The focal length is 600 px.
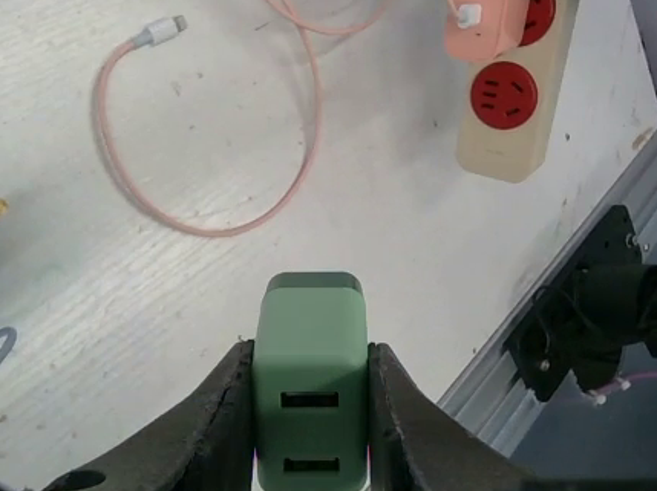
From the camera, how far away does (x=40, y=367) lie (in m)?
0.27

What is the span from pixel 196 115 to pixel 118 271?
0.09m

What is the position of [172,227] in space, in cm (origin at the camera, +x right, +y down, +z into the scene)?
(-7.8, -0.9, 30.1)

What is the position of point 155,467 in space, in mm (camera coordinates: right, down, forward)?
(-22, 28, 75)

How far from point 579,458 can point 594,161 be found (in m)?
0.27

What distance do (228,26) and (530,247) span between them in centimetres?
29.7

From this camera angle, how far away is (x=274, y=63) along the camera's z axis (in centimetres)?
33.3

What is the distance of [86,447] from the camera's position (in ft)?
0.92

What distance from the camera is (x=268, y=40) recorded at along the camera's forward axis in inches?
12.99

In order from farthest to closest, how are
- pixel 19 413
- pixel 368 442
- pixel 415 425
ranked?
pixel 19 413, pixel 368 442, pixel 415 425

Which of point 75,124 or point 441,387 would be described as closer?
point 75,124

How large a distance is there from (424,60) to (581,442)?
369mm

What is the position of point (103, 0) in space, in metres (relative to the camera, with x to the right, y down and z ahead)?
(-0.104, -0.113, 0.278)

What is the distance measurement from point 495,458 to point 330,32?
0.32m

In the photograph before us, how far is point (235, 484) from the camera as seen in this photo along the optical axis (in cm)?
9.6

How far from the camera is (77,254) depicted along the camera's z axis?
0.28m

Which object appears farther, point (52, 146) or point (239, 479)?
point (52, 146)

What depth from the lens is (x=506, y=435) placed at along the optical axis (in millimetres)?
460

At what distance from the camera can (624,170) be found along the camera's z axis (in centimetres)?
56.8

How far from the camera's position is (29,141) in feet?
0.86

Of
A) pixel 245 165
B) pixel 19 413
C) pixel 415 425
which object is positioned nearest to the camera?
pixel 415 425

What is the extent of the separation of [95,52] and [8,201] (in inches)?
3.07
